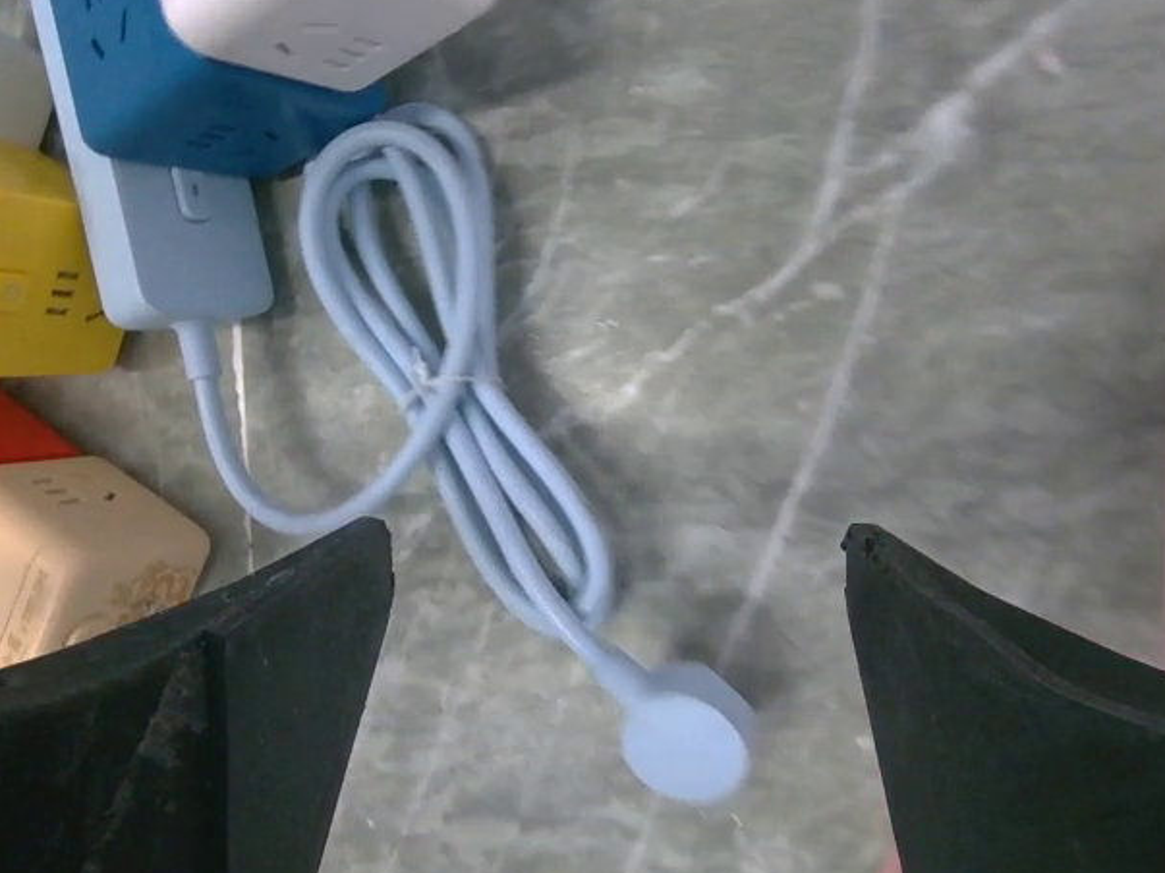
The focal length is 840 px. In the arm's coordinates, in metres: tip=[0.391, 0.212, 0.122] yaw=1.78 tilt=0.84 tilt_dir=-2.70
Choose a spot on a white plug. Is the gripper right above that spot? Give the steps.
White plug: pixel (327, 29)
Going straight down, the gripper lands at: (720, 472)
Offset right in the image ≈ -0.082 m
Offset up in the image ≈ 0.111 m
Image right, in the arm's axes = (cos(yaw), sin(yaw)) = (cos(1.78), sin(1.78)) = (-0.208, 0.978)
Image up, in the arm's axes = (-sin(yaw), cos(yaw)) = (-0.978, -0.208)
Move = offset right × image right + offset up × image up = -0.082 × (-0.208, 0.978) + 0.111 × (-0.978, -0.208) = (-0.092, -0.103) m
Target = tip + move = (0.391, 0.212) + (-0.092, -0.103) = (0.299, 0.109) m
Distance to move = √((-0.092)² + (-0.103)²) = 0.138 m
Lined up (within 0.02 m)? 0.138 ≥ 0.02, so no
